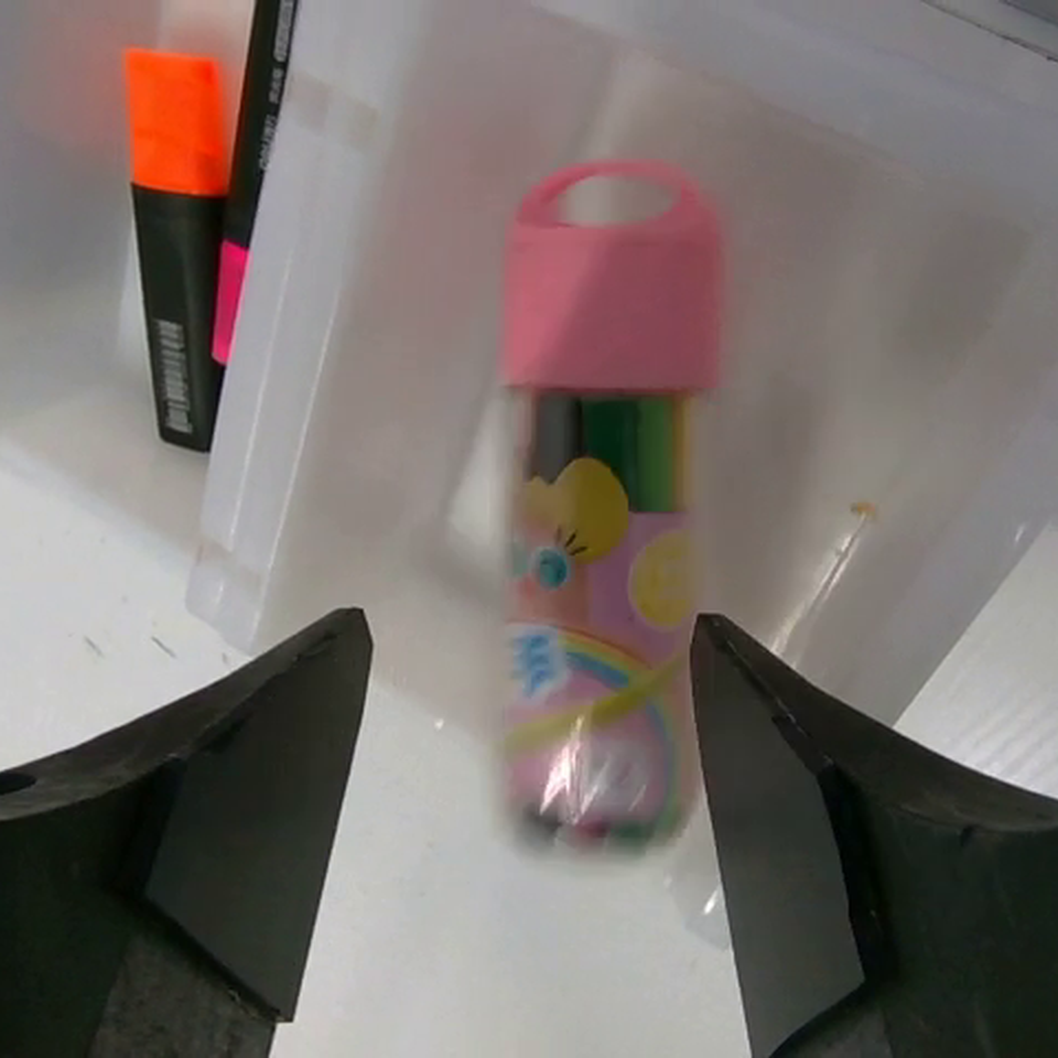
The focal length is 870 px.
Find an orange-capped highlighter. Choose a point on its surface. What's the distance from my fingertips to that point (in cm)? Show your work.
Where the fingertips would meet: at (525, 634), depth ~ 14.9 cm
Orange-capped highlighter: at (175, 89), depth ~ 21.3 cm
Forward = object depth - fingertip depth = 21.3 - 14.9 = 6.4 cm
Right of the fingertips ~ -9.0 cm
Down from the fingertips ~ -12.7 cm
Total distance = sqrt(forward**2 + right**2 + down**2) = sqrt(6.4**2 + (-9.0)**2 + (-12.7)**2) = 16.8 cm
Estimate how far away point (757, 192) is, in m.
0.19
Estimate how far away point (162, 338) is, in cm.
24.2
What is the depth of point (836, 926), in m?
0.07
